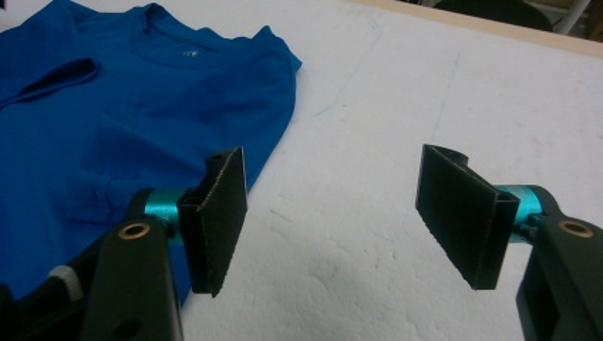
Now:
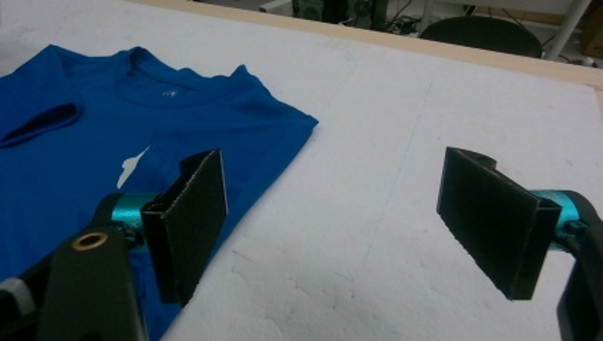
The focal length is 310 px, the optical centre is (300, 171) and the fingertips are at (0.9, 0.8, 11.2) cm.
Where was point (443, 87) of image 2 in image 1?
[471, 58]
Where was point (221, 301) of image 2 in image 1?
[263, 258]
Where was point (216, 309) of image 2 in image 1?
[259, 265]
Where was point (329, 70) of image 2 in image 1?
[354, 36]
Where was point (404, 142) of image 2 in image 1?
[435, 111]
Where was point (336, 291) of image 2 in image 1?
[377, 252]
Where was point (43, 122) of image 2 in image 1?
[60, 78]
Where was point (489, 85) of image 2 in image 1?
[519, 58]
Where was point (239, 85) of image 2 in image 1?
[262, 48]
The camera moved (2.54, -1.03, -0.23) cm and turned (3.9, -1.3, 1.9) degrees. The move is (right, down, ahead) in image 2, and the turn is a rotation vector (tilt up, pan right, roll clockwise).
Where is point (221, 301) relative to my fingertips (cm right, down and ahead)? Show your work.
Match in image 1: (263, 258)
Lens distortion: small
Without the rotation = (263, 258) rotated by (-3.9, 1.3, -1.9) degrees = (273, 282)
Shift in x = 273 - 221 = 52 px
Pixels from centre = 273 - 300 = -27 px
Depth = (focal length * move right - pixels from centre * move ahead) / shift = (310 * 2.54 - (-27) * (-0.23)) / 52 = (787.4 - 6.21) / 52 = 781.19 / 52 = 15.0 cm
Right of the camera = (x - centre x) * depth / focal length = (221 - 300) * 15.0 / 310 = -3.8 cm
Down from the camera = (y - centre y) * depth / focal length = (301 - 171) * 15.0 / 310 = 6.3 cm
From the fingertips = (right, down, depth) - fingertips = (-3.8, 6.3, 15.0) - (0.9, 0.8, 11.2) = (-4.7, 5.5, 3.8) cm
Would closing now pinch that exact spot? no
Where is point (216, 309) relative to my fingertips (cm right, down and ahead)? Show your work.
Match in image 1: (259, 265)
Lens distortion: small
Without the rotation = (259, 265) rotated by (-3.9, 1.3, -1.9) degrees = (269, 290)
Shift in x = 269 - 216 = 53 px
Pixels from centre = 269 - 300 = -31 px
Depth = (focal length * move right - pixels from centre * move ahead) / shift = (310 * 2.54 - (-31) * (-0.23)) / 53 = (787.4 - 7.13) / 53 = 780.27 / 53 = 14.7 cm
Right of the camera = (x - centre x) * depth / focal length = (216 - 300) * 14.7 / 310 = -4.0 cm
Down from the camera = (y - centre y) * depth / focal length = (309 - 171) * 14.7 / 310 = 6.5 cm
From the fingertips = (right, down, depth) - fingertips = (-4.0, 6.5, 14.7) - (0.9, 0.8, 11.2) = (-4.9, 5.7, 3.5) cm
Would closing now pinch that exact spot? no
